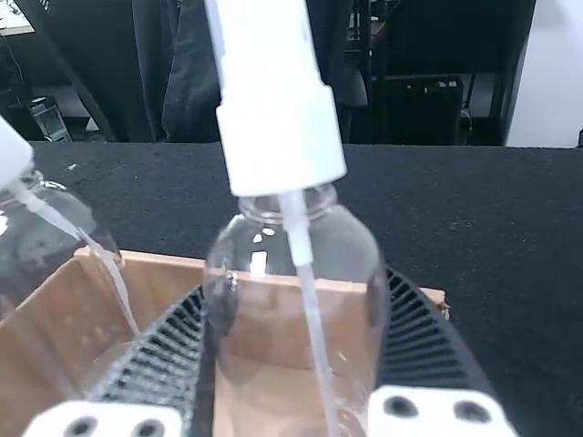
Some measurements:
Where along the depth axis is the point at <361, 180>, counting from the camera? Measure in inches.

10.8 inches.

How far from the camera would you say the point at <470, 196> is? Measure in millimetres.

246 millimetres.

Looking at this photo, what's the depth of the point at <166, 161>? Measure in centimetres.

32.8 centimetres.

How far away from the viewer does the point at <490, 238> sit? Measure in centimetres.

21.7 centimetres.

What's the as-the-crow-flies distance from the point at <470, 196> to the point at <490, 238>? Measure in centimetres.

3.7 centimetres.

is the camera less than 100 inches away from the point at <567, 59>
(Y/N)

Y.

